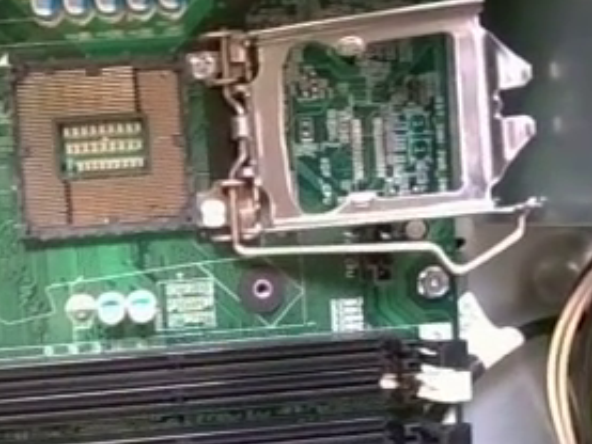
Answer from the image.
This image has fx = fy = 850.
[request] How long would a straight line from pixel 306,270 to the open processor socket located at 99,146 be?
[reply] The Euclidean distance from pixel 306,270 to the open processor socket located at 99,146 measures 5.9 centimeters.
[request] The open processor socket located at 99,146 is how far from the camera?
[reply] The depth at the open processor socket located at 99,146 is 20.2 centimeters.
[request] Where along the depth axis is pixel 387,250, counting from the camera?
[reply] The depth of pixel 387,250 is 20.2 centimeters.
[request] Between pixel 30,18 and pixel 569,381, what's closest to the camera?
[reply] Looking at pixel 30,18 and pixel 569,381, what sits nearer the lens is pixel 30,18.
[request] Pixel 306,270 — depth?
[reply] Relative to the camera, pixel 306,270 sits at a depth of 21.3 centimeters.
